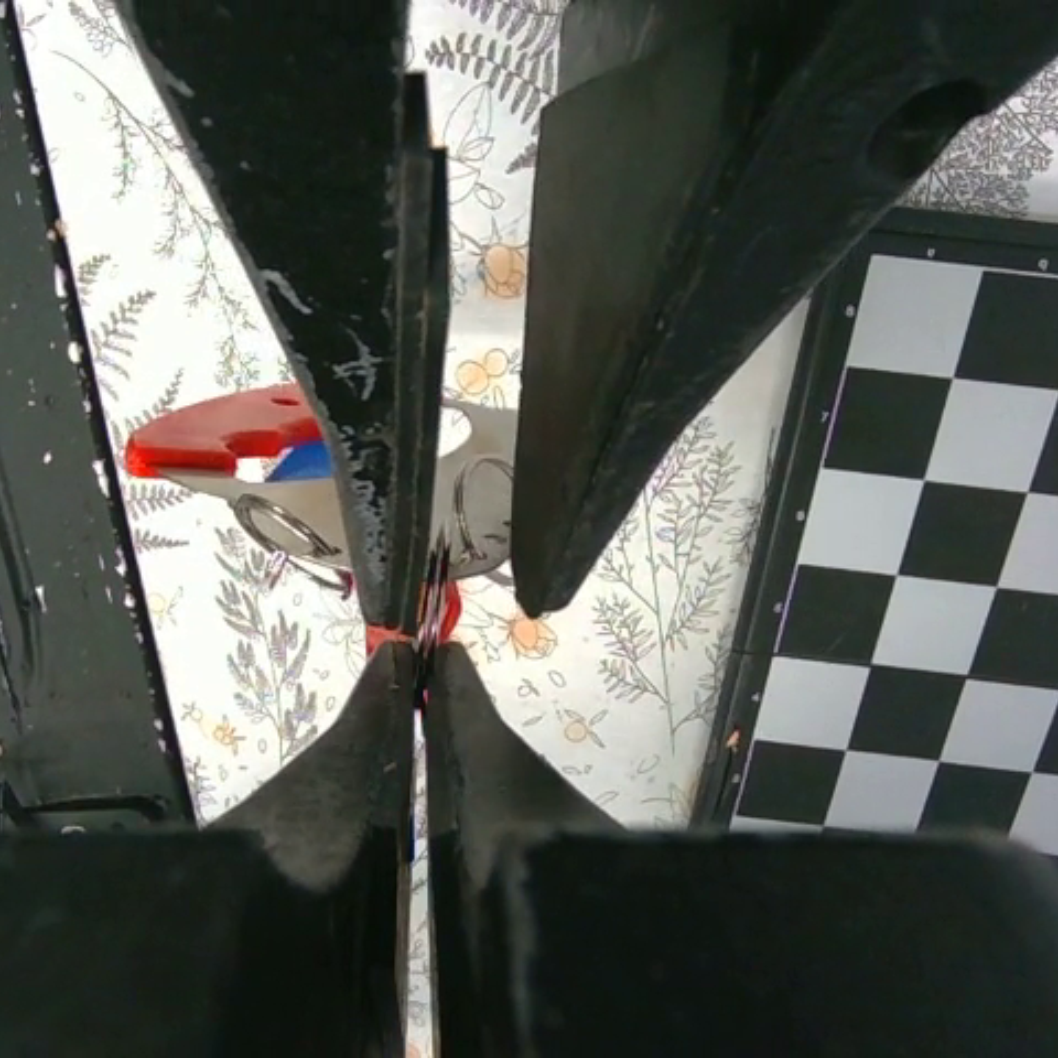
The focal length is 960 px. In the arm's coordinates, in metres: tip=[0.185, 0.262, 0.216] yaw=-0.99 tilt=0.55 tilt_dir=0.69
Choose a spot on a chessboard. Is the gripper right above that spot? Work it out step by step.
Chessboard: at (1045, 660)
Where the gripper would land: (467, 413)
Offset right in the image ≈ 0.211 m
Offset up in the image ≈ -0.088 m
Image right, in the arm's axes = (cos(yaw), sin(yaw)) = (cos(-0.99), sin(-0.99)) = (0.549, -0.836)
Image up, in the arm's axes = (-sin(yaw), cos(yaw)) = (0.836, 0.549)
Move = offset right · image right + offset up · image up = 0.211 · (0.549, -0.836) + (-0.088) · (0.836, 0.549) = (0.042, -0.225) m
Target = tip + move = (0.185, 0.262) + (0.042, -0.225) = (0.227, 0.037) m
Length of the move = √(0.042² + (-0.225)²) = 0.229 m
Lined up (within 0.02 m)? 0.229 ≥ 0.02, so no
